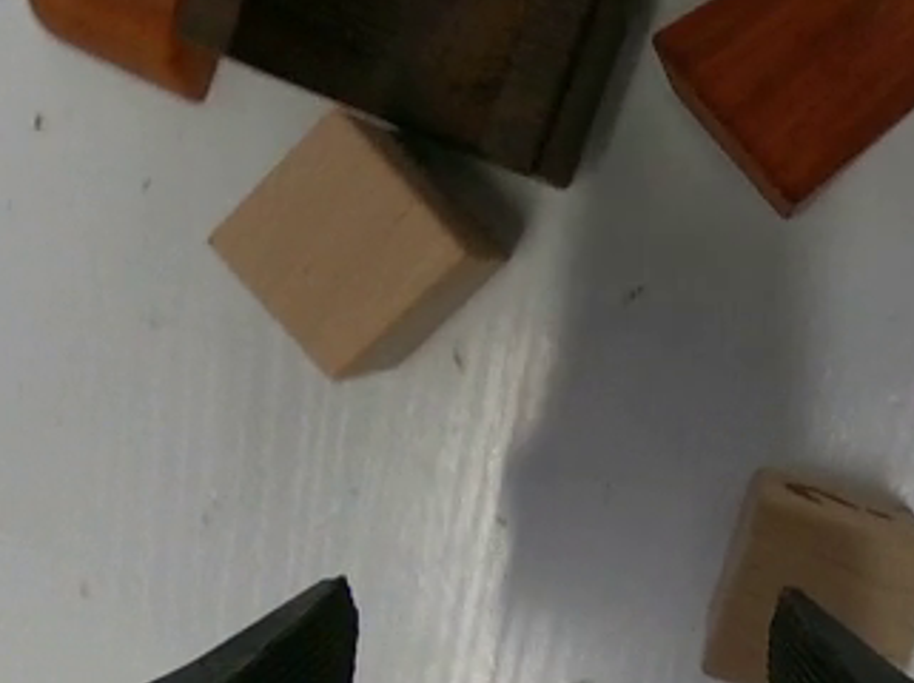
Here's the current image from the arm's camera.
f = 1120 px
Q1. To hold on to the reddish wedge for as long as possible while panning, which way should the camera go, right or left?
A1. Right

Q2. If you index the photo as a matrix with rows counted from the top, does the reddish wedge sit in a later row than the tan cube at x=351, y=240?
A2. No

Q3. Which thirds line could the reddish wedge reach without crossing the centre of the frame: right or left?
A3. Right

